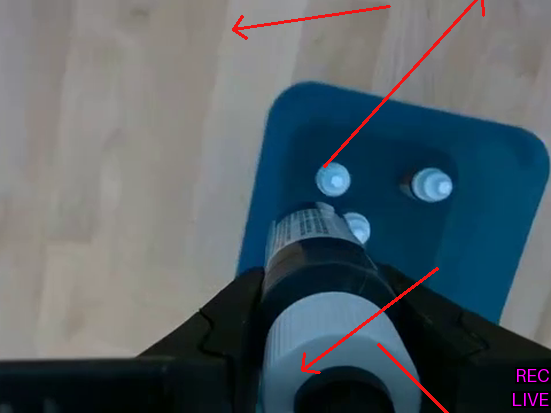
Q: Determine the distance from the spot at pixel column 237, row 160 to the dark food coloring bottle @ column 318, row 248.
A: 15.8 centimetres.
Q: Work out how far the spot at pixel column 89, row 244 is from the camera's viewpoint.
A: 26.4 centimetres.
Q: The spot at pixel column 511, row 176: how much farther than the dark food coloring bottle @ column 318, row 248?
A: 13.5 centimetres.
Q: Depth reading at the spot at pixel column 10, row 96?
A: 25.1 centimetres.
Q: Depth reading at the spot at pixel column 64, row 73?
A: 24.5 centimetres.
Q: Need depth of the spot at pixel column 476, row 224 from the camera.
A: 23.2 centimetres.
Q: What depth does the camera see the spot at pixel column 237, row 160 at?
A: 24.1 centimetres.
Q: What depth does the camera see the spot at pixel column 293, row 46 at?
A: 23.0 centimetres.
